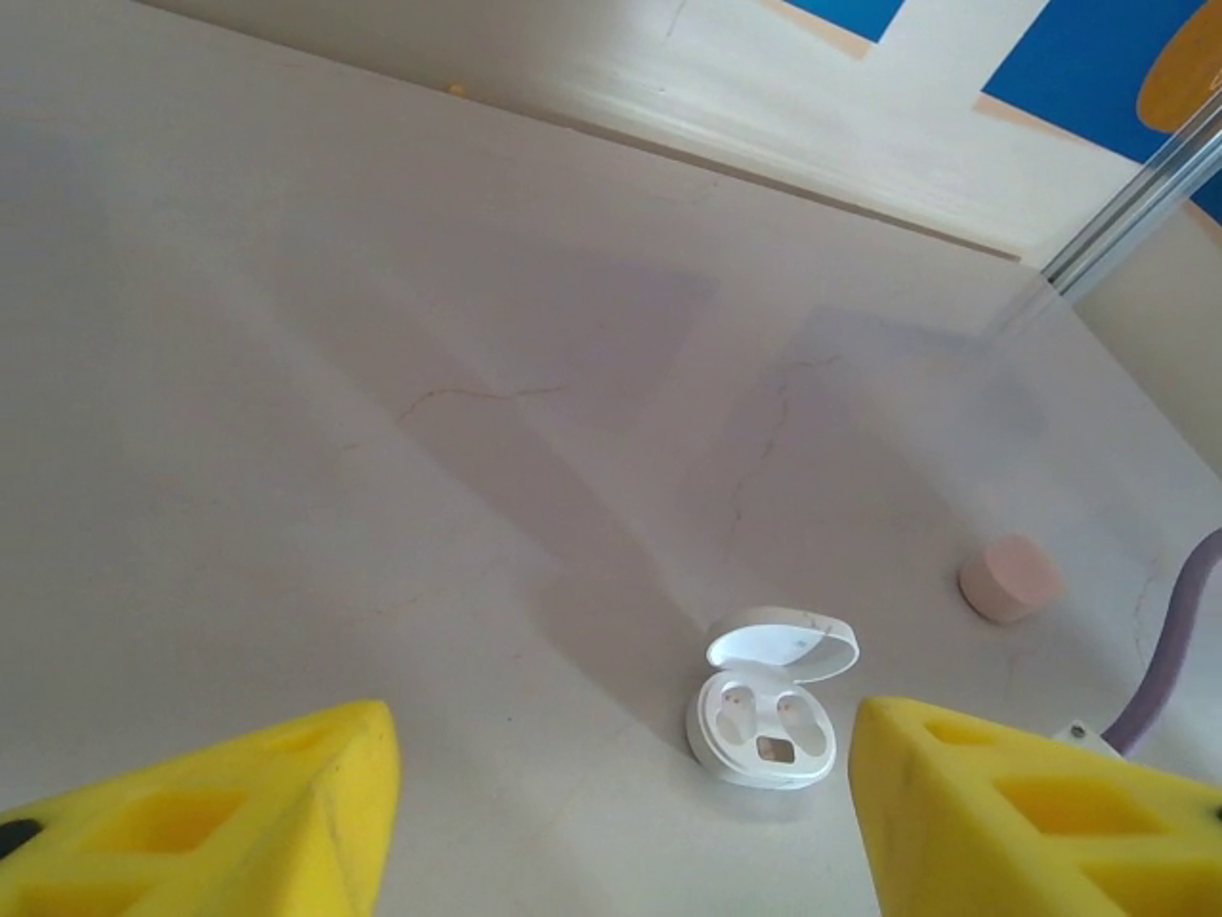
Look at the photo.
Determine whether the closed pale pink case near (1009, 575) is wider than 64 mm. Write 1 for yes and 0 for no.
Answer:
0
How far back from the lens is the closed pale pink case near (1009, 575), in mm?
Answer:
389 mm.
How far does the white charging case near (768, 711) sit from the closed pale pink case near (1009, 575), in mm?
Answer:
187 mm.
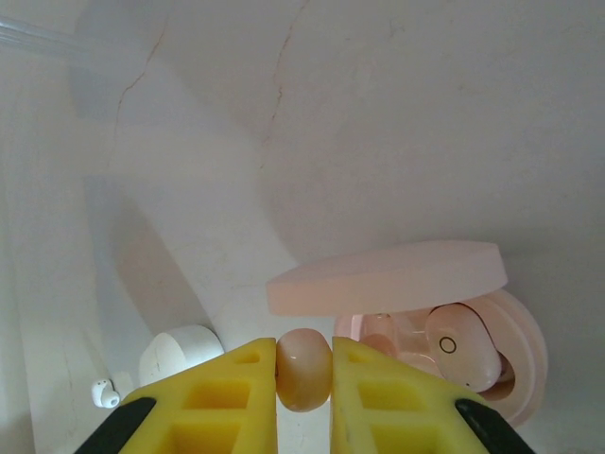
Determine whether the loose white earbud near (104, 392) is wider than 40 mm. Write 1 for yes and 0 for no.
Answer:
0
How far back from the lens is the loose white earbud near (104, 392), in mm?
Answer:
289 mm.
How far does the white case near (181, 351) sit from the pale pink earbud near (303, 375), in mm?
Answer:
111 mm.
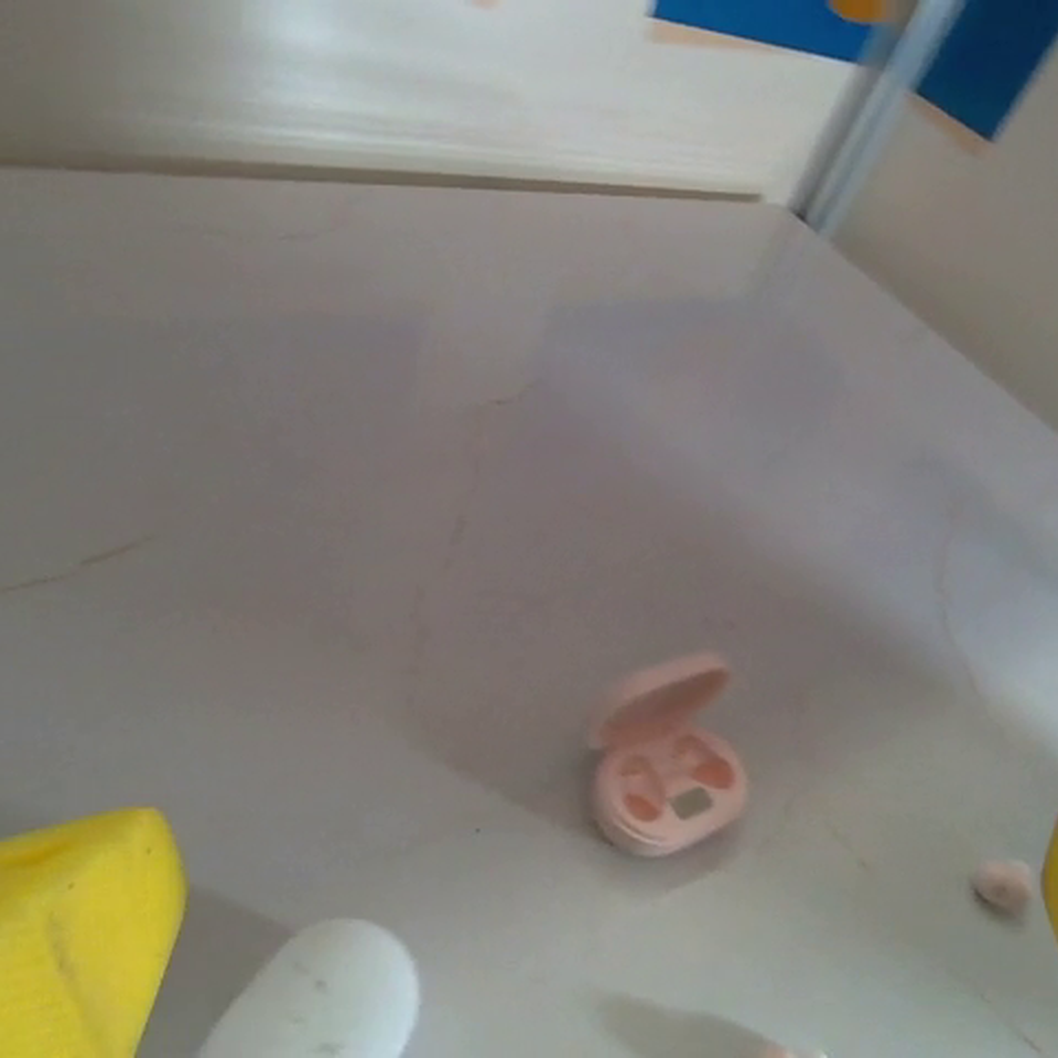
Determine whether the pink earbud is wider than 50 mm. Write 1 for yes and 0 for no.
Answer:
0
How far back from the lens is the pink earbud, in mm?
Answer:
337 mm.
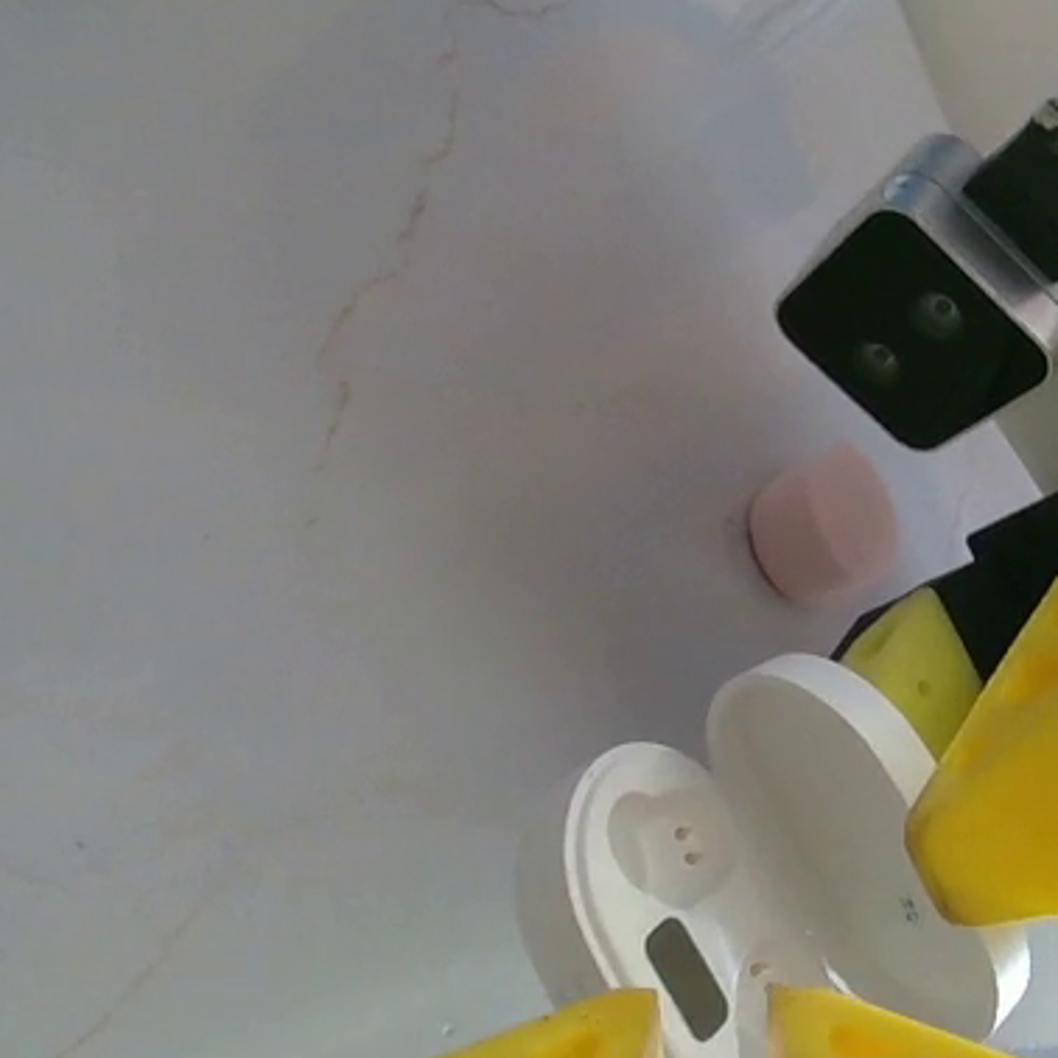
Determine whether the pale pink earbud is wider than 21 mm. Write 1 for yes and 0 for no.
Answer:
1
How far back from the lens is the charging case, in mm?
Answer:
143 mm.
